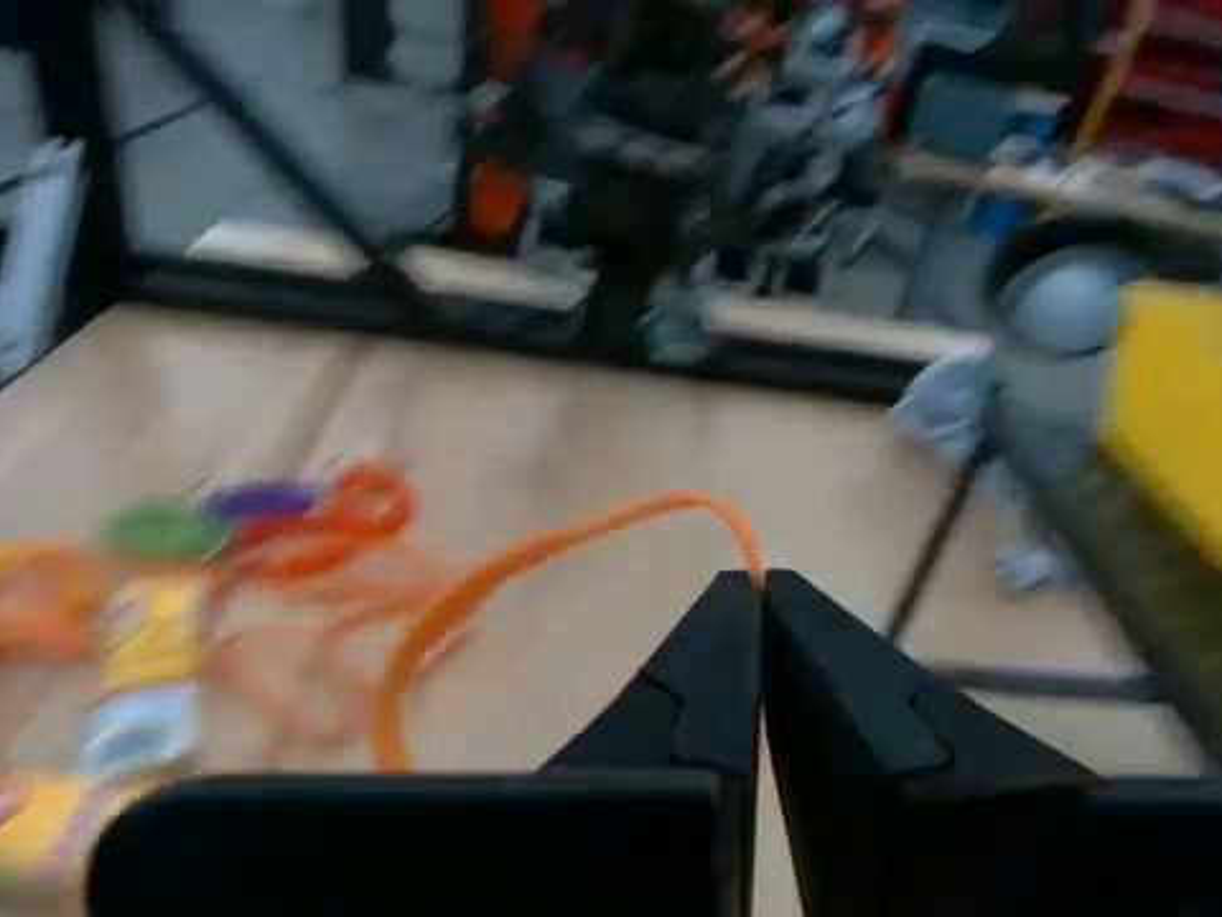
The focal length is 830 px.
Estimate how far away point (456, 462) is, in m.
0.50
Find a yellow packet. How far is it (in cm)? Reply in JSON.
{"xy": [146, 714], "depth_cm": 29.8}
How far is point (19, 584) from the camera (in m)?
0.35
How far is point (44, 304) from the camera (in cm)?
51.7
